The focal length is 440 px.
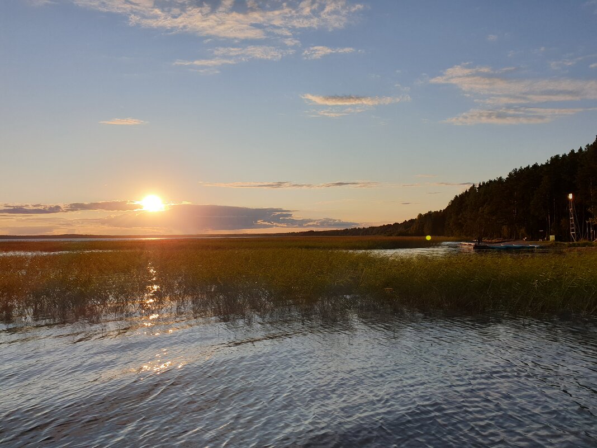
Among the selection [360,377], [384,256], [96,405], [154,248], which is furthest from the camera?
[154,248]

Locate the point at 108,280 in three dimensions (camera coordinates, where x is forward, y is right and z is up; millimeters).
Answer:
(25562, -10934, -3253)

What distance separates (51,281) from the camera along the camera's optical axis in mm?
21438

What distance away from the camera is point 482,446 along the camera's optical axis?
7.41 metres

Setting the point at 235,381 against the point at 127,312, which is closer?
the point at 235,381

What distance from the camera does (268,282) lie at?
70.3 feet

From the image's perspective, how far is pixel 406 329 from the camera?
51.0 ft

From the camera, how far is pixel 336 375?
1088 centimetres

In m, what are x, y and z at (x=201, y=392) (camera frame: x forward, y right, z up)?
(9.86, -2.16, -3.74)

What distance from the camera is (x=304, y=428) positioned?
8.10 metres

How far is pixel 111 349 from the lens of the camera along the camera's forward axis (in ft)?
43.8

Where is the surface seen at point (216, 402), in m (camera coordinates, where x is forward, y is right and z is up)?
(9.27, -1.72, -3.74)

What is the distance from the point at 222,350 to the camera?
42.9 feet

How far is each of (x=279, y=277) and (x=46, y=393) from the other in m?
12.9

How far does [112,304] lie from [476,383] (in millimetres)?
16227

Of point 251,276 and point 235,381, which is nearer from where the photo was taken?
point 235,381

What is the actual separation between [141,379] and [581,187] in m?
79.6

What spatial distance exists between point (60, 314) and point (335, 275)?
1252 cm

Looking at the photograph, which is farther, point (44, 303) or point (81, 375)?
point (44, 303)

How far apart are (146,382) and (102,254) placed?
34703 mm

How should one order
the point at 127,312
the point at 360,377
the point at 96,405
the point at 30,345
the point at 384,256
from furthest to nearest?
the point at 384,256 > the point at 127,312 > the point at 30,345 > the point at 360,377 > the point at 96,405

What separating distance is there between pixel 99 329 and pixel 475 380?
1265cm

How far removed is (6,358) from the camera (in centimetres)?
1247
